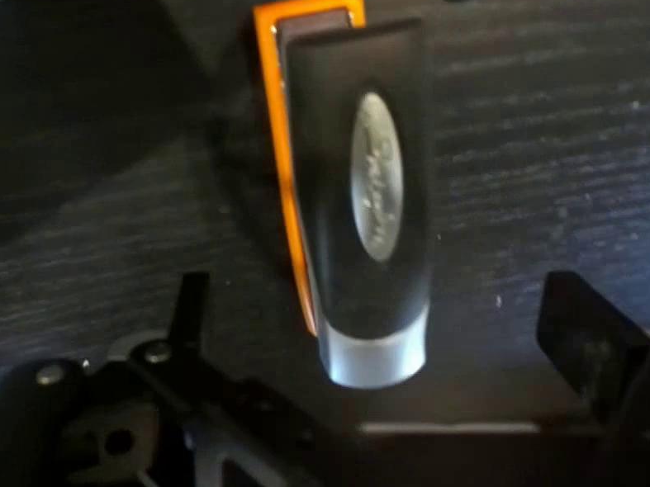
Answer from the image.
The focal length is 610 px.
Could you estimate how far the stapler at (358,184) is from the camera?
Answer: The depth is 162 millimetres.
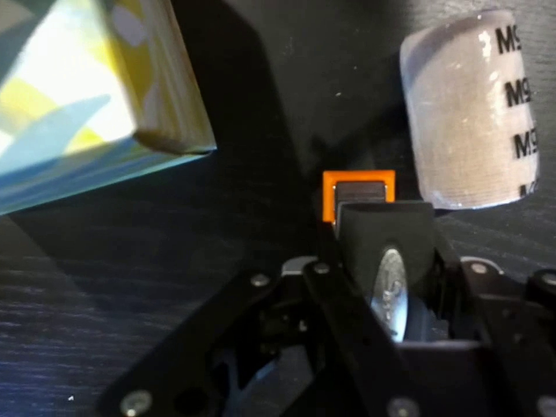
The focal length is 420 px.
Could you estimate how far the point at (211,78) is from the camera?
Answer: The depth is 212 millimetres.
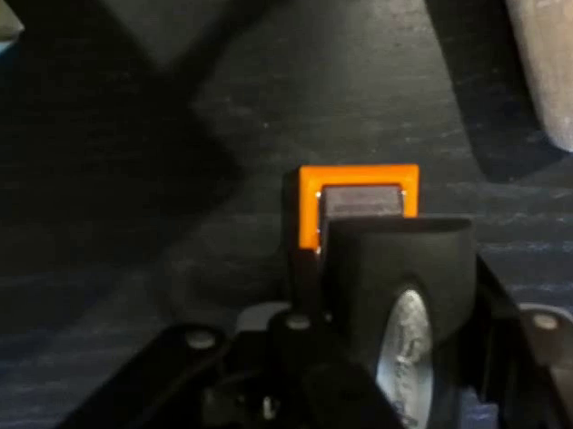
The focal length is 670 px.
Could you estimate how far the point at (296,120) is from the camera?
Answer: The depth is 201 millimetres.
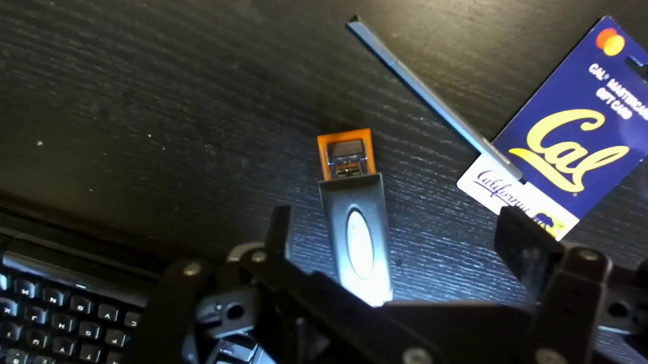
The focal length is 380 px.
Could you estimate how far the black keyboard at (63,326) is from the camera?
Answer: The depth is 271 millimetres.
